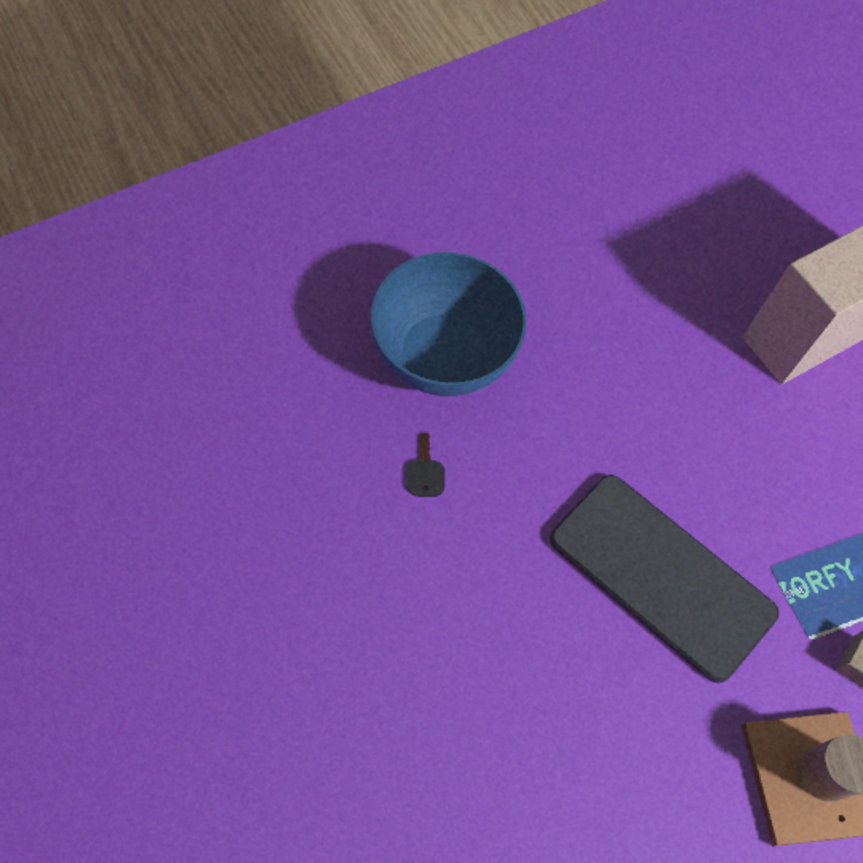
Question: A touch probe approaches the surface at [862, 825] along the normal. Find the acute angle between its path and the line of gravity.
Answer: 1°

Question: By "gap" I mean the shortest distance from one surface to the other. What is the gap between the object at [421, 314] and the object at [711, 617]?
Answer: 100mm

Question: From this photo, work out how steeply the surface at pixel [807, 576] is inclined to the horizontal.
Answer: 0°

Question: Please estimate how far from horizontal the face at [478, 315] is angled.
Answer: 46°

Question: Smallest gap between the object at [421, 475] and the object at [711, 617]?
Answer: 79mm

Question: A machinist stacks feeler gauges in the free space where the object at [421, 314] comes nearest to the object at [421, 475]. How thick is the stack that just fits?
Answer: 28mm

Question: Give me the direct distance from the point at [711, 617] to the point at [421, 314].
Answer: 298mm

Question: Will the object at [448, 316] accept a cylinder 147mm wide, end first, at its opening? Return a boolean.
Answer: False

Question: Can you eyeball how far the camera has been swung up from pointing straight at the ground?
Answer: 26°

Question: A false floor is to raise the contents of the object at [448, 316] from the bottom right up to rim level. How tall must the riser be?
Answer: 47mm

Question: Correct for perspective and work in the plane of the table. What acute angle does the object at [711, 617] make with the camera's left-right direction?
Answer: 42°

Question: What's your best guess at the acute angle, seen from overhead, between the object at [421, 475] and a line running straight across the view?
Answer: 90°

